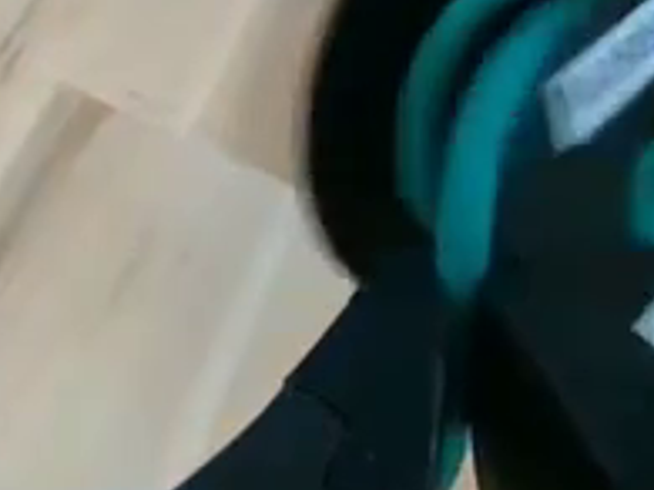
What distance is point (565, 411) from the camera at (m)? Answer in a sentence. The estimated depth of point (565, 411) from the camera is 0.071 meters.
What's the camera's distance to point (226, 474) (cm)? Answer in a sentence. The z-distance from the camera to point (226, 474) is 6.4 centimeters.
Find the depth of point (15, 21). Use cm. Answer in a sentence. Along the camera's viewing axis, point (15, 21) is 34.2 centimeters out.
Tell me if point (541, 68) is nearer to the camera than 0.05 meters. nope
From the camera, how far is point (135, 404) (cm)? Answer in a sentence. Point (135, 404) sits 31.2 centimeters from the camera.
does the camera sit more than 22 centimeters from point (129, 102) yep
